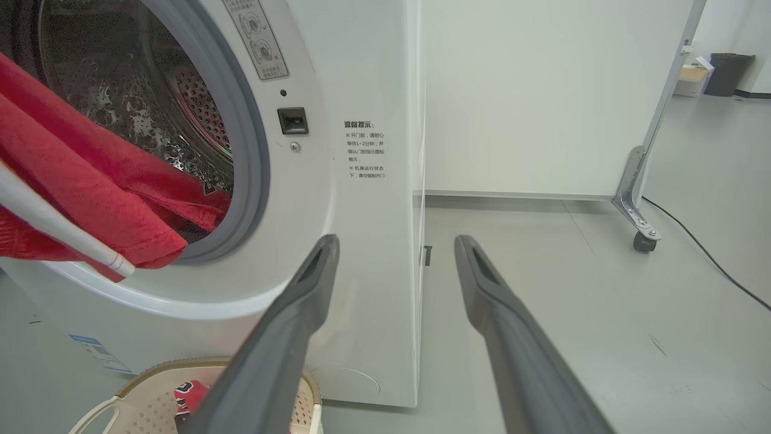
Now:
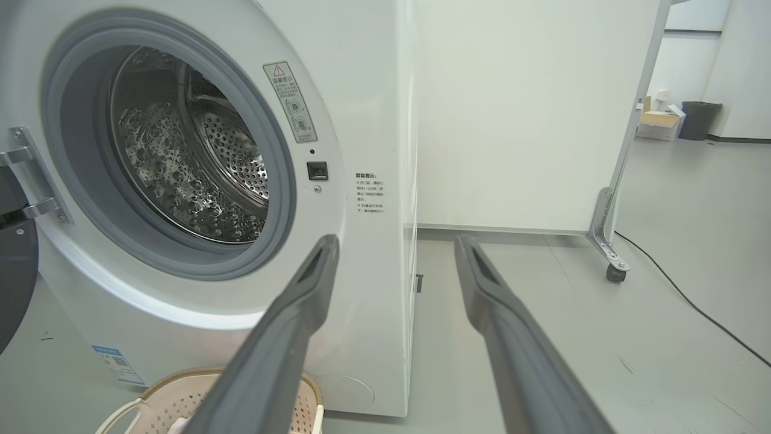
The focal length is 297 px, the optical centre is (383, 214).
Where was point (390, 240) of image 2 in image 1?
[394, 213]
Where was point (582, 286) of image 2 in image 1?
[607, 256]
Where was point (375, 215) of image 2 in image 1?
[374, 181]
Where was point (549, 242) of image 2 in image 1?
[568, 208]
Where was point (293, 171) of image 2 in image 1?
[261, 123]
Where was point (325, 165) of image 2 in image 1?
[303, 113]
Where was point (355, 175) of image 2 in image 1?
[344, 124]
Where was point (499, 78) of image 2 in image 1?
[522, 16]
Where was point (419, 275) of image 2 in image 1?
[428, 246]
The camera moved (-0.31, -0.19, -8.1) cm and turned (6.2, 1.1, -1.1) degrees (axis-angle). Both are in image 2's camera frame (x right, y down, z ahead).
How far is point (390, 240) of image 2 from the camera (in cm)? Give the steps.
In image 1: (394, 213)
Lens distortion: small
Without the rotation = (394, 213) rotated by (-6.2, -1.1, 1.1) degrees = (388, 245)
Shift in y = 245 − 240 = 5 px, too small to triangulate
Estimated depth ≈ 33.0 cm
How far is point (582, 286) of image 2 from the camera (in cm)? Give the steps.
In image 1: (607, 256)
Lens distortion: small
Without the rotation = (607, 256) rotated by (-6.2, -1.1, 1.1) degrees = (602, 293)
Shift in x = 602 − 582 = 20 px
Pixels from centre = 602 − 383 = 219 px
Depth = (focal length × move right − pixels from centre × move ahead) ÷ shift = (297 × (-0.31) − 219 × (-8.1)) ÷ 20 = (-92.07 − (-1773.9)) ÷ 20 = 1681.83 ÷ 20 = 84.1 cm
